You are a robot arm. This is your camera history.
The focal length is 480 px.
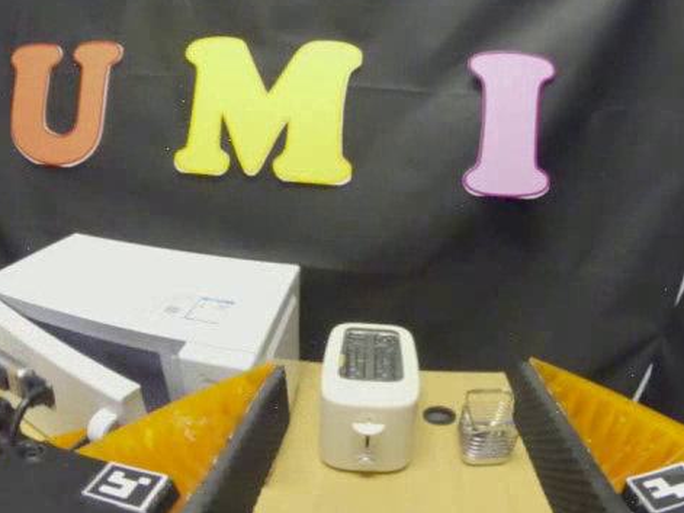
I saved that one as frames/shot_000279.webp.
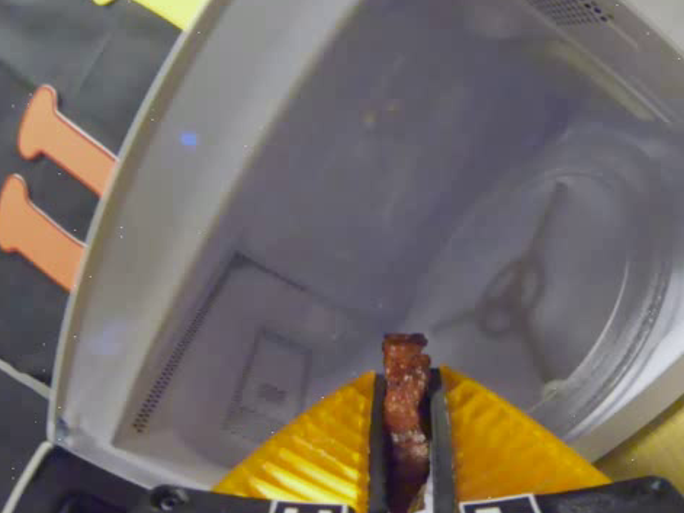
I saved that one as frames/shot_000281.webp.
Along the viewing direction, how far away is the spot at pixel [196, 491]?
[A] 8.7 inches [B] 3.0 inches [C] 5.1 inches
[B] 3.0 inches
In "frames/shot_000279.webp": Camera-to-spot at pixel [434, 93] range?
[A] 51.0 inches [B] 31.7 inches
[B] 31.7 inches
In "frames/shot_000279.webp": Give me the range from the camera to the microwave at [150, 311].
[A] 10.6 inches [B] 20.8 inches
[B] 20.8 inches
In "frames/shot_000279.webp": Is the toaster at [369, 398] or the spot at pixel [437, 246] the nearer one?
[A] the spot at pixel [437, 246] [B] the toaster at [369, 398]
[B] the toaster at [369, 398]
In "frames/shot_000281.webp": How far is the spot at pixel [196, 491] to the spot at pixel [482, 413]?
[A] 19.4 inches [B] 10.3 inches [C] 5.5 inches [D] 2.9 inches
[D] 2.9 inches
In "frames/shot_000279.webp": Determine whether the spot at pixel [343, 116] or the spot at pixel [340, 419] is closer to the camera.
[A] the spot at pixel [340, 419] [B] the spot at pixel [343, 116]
[A] the spot at pixel [340, 419]
